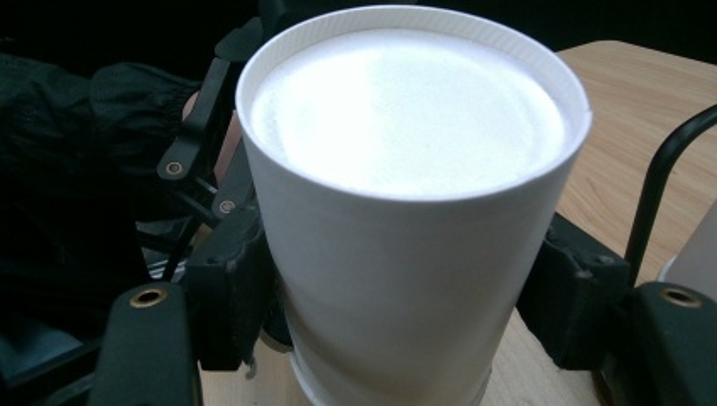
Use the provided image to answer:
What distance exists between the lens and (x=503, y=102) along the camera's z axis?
0.215ft

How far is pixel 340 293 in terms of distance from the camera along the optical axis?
0.201 feet

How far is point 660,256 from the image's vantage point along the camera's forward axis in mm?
236

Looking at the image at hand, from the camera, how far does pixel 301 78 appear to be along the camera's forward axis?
6.9cm

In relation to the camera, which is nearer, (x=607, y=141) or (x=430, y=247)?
(x=430, y=247)

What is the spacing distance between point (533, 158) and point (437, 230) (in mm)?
22

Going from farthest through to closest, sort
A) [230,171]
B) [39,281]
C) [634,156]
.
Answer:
[634,156]
[39,281]
[230,171]

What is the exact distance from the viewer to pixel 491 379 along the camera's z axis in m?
0.198

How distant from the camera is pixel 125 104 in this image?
24.8 cm

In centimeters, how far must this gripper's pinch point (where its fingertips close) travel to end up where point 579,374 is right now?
15.6

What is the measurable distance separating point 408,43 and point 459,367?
0.068 meters

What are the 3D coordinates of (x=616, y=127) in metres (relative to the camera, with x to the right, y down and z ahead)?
(0.254, -0.074, 0.358)

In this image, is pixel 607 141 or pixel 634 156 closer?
pixel 634 156

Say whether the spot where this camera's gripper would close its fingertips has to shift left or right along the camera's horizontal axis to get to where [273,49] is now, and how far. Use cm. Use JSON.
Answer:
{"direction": "left", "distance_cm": 2.5}

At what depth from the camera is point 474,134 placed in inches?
2.42

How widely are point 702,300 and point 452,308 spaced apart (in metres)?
0.041

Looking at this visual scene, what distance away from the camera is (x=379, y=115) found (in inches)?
2.53

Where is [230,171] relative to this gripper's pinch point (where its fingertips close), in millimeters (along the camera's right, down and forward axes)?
(-54, -18, 19)

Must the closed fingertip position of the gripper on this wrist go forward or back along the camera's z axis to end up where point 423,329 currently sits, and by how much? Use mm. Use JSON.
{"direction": "back", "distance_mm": 48}

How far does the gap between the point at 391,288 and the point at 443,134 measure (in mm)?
27

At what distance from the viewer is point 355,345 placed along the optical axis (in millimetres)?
70

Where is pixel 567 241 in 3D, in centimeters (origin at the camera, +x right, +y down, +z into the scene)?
(4.2, 0.8, 7.4)

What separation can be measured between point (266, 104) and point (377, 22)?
1.24 inches

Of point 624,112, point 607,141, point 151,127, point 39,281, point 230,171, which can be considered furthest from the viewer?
point 624,112

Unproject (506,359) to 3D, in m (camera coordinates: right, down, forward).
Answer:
(0.083, 0.088, 0.205)

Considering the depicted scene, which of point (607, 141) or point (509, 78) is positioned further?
point (607, 141)

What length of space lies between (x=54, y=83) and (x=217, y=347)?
30.7 centimetres
